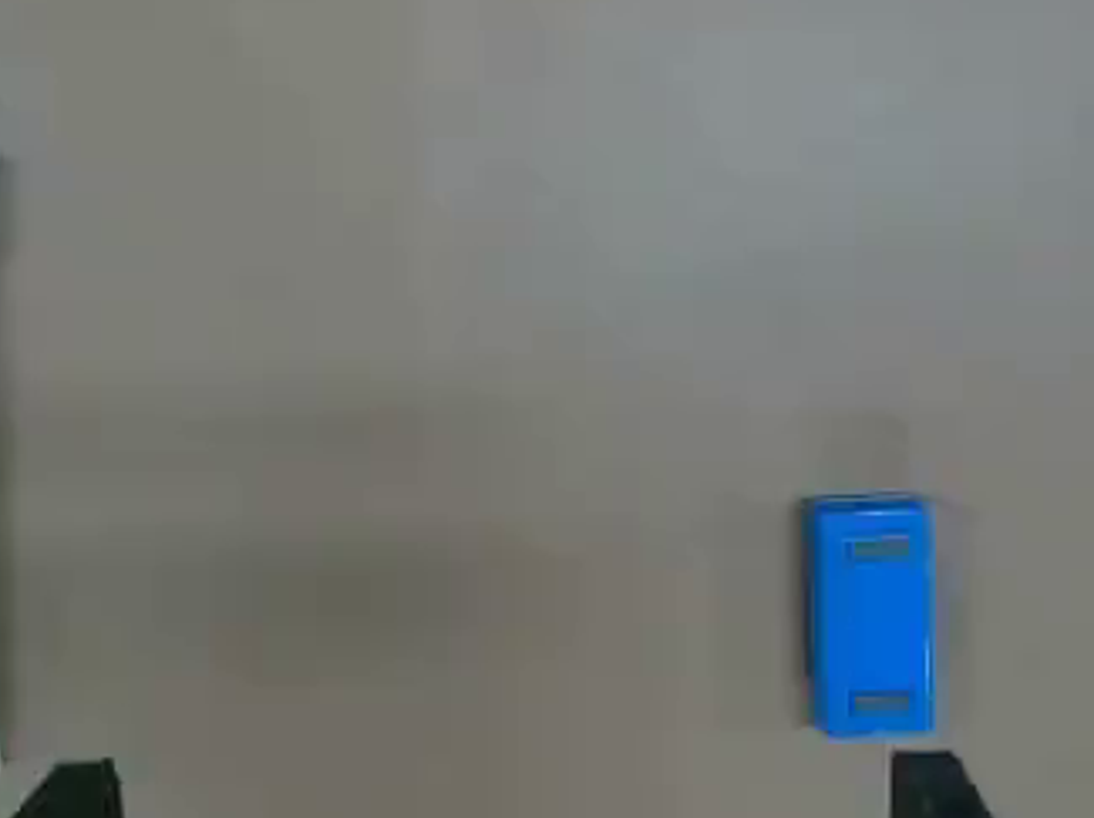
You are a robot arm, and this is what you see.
Does the blue eraser at pixel [873, 678] have a width larger than 10 cm?
No
What does the blue eraser at pixel [873, 678] measure lengthwise? Round it.
Approximately 11 cm
How far is the blue eraser at pixel [873, 678] from me, looking through this camera? Round it.
Approximately 60 cm
